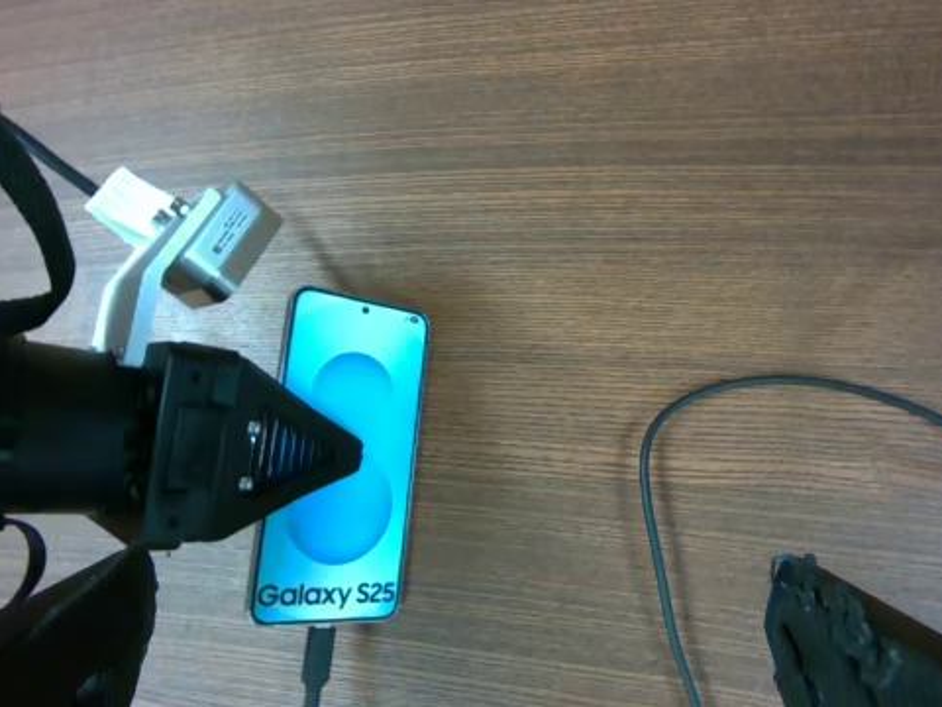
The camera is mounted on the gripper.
1. What direction, left or right, puts the gripper in line with the phone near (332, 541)?
(A) right
(B) left
B
2. How far must the end effector move forward until its tips are level with the phone?
(A) 43.6 cm
(B) 8.7 cm
(C) 25.5 cm
(D) 14.9 cm
D
